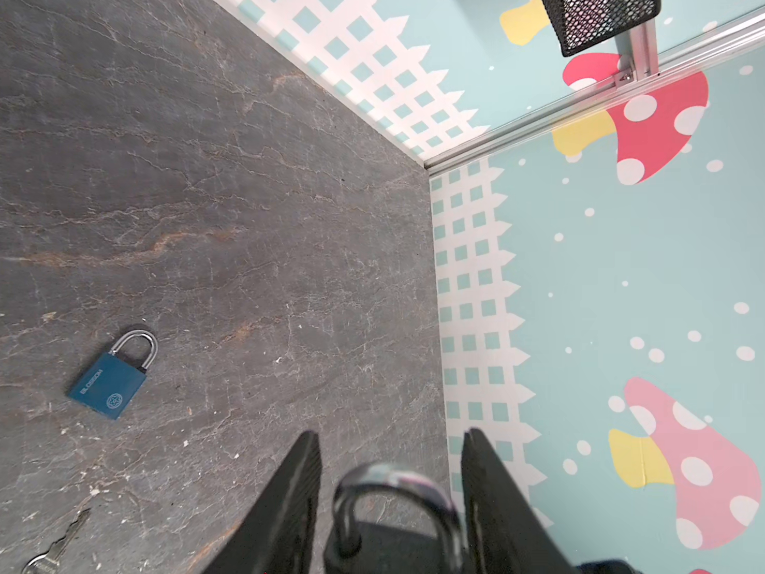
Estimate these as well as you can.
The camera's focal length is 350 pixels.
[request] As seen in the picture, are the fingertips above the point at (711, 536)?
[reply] yes
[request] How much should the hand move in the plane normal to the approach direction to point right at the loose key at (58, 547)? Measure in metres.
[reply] left: 0.225 metres, then down: 0.187 metres
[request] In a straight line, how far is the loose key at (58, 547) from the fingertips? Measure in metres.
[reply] 0.301 metres
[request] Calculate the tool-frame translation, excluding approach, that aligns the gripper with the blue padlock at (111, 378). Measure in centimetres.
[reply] left: 21.2 centimetres, then down: 11.3 centimetres
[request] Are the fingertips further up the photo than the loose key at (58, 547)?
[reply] yes
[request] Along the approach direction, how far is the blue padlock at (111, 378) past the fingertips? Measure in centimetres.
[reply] 14.0 centimetres
